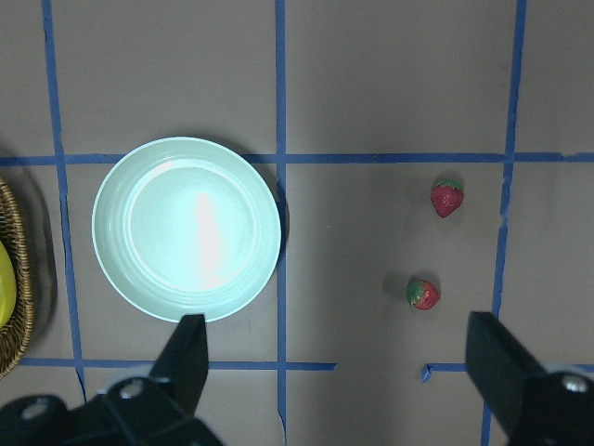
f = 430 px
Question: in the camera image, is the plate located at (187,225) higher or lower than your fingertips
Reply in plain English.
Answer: In the camera image, the plate located at (187,225) appears higher than the fingertips.

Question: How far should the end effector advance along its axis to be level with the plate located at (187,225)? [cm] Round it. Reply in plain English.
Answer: 31 centimeters.

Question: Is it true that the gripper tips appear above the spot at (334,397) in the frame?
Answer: Yes.

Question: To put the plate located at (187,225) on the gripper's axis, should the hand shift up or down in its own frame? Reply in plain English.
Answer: The gripper should go down.

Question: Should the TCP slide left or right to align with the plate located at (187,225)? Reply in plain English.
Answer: The answer is left.

